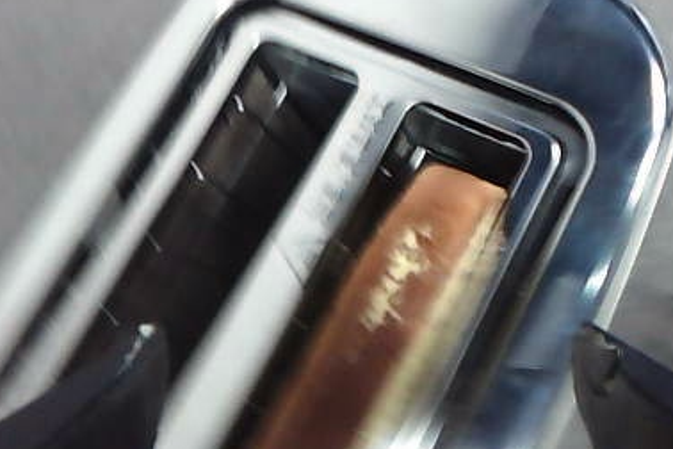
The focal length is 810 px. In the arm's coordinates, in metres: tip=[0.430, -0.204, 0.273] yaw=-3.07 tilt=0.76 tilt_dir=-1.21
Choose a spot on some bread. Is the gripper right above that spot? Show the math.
Bread: pixel (406, 296)
Where the gripper would land: (408, 374)
Gap right in the picture ≈ 0.001 m
Gap up in the picture ≈ 0.015 m
Picture right, in the arm's axes = (cos(yaw), sin(yaw)) = (cos(-3.07), sin(-3.07)) = (-0.997, -0.072)
Picture up, in the arm's axes = (-sin(yaw), cos(yaw)) = (0.072, -0.997)
Move = gap right × picture right + gap up × picture up = 0.001 × (-0.997, -0.072) + 0.015 × (0.072, -0.997) = (0.000, -0.015) m
New position = tip + move = (0.430, -0.204) + (0.000, -0.015) = (0.430, -0.219) m
Distance to move = √(0.000² + (-0.015)²) = 0.015 m
Lined up (within 0.02 m)? 0.015 < 0.02, so yes
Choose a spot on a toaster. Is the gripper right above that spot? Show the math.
Toaster: pixel (360, 45)
Where the gripper would land: (408, 374)
Gap right in the picture ≈ -0.022 m
Gap up in the picture ≈ 0.102 m
Picture right, in the arm's axes = (cos(yaw), sin(yaw)) = (cos(-3.07), sin(-3.07)) = (-0.997, -0.072)
Picture up, in the arm's axes = (-sin(yaw), cos(yaw)) = (0.072, -0.997)
Move = gap right × picture right + gap up × picture up = -0.022 × (-0.997, -0.072) + 0.102 × (0.072, -0.997) = (0.029, -0.100) m
New position = tip + move = (0.430, -0.204) + (0.029, -0.100) = (0.459, -0.304) m
Distance to move = √(0.029² + (-0.100)²) = 0.104 m
Lined up (within 0.02 m)? 0.104 ≥ 0.02, so no
